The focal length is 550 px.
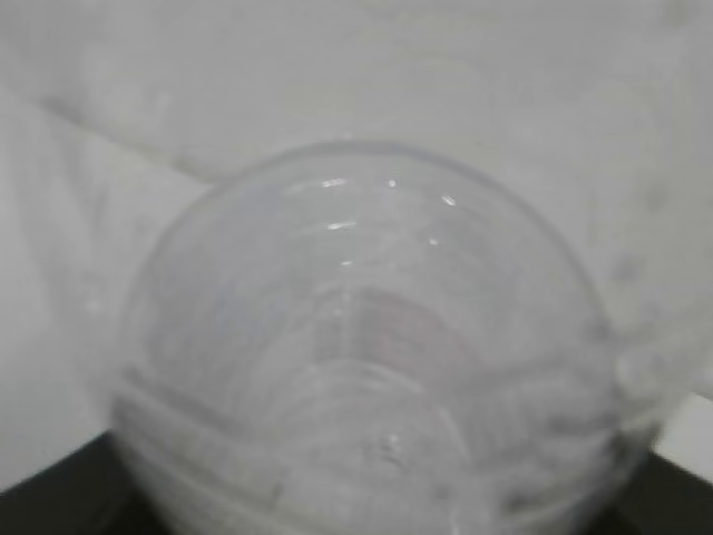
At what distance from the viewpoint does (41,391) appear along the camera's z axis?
34.1cm

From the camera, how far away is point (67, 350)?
361 mm

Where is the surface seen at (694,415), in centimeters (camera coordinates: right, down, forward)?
(24.7, 12.3, 40.5)

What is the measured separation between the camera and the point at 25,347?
0.360m

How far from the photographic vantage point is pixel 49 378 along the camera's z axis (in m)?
0.348

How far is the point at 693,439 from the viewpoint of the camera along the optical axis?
1.278ft

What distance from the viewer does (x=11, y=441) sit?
1.041 ft

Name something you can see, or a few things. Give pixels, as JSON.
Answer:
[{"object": "clear bottle", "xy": [368, 357]}]

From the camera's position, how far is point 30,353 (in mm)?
357

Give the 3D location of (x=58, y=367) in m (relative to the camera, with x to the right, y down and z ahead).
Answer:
(-0.193, 0.077, 0.354)

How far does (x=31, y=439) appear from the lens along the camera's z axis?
1.050 feet
